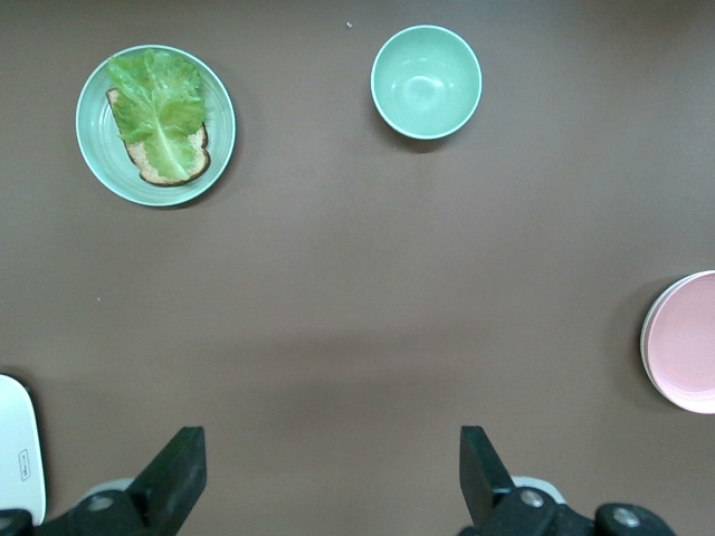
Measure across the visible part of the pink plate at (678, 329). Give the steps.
Actual size ≈ 16.7 cm
Edges: (678, 283), (678, 404)
Apparent size = 404 − 283 = 121 px
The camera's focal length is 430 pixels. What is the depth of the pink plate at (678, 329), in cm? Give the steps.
Depth = focal length × actual size ÷ apparent size = 430 × 16.7 ÷ 121 = 59.3 cm
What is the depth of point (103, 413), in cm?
59.7
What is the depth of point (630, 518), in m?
0.09
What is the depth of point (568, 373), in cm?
60.8
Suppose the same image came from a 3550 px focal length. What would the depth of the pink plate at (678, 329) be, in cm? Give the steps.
Depth = focal length × actual size ÷ apparent size = 3550 × 16.7 ÷ 121 = 490.0 cm
